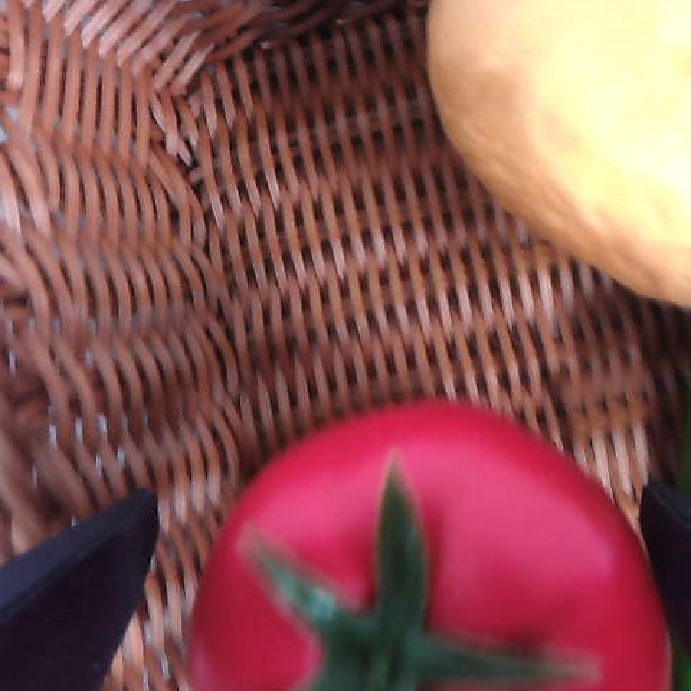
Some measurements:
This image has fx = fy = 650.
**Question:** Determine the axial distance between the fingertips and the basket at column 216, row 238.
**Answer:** 67 mm

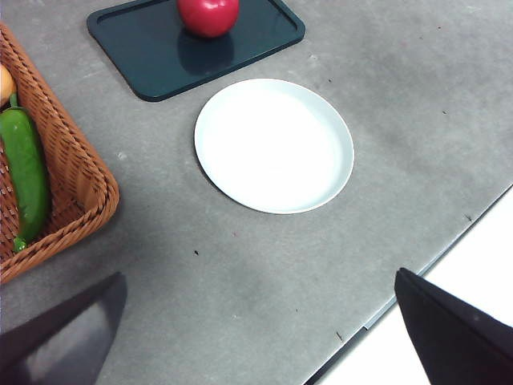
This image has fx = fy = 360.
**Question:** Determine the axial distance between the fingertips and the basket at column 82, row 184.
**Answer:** 210 mm

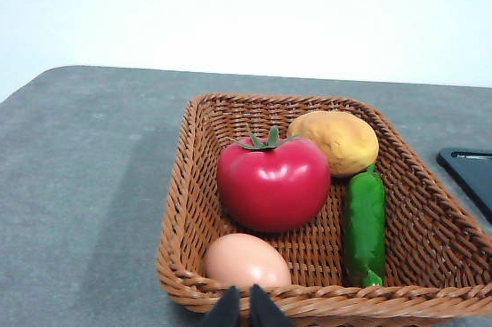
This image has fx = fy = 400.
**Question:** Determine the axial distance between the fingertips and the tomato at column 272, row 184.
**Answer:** 163 mm

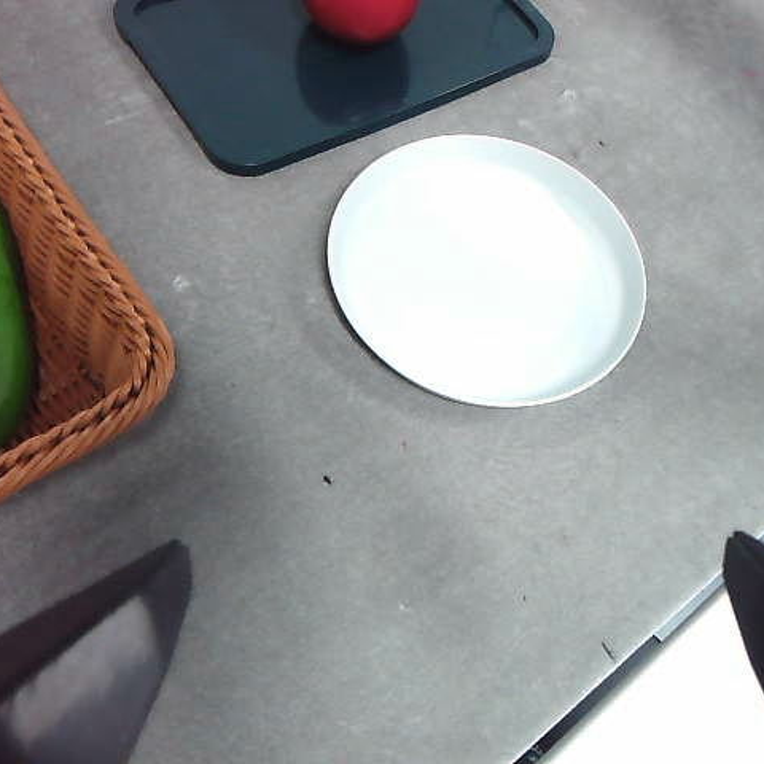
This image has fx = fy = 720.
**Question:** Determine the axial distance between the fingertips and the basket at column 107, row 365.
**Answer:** 209 mm

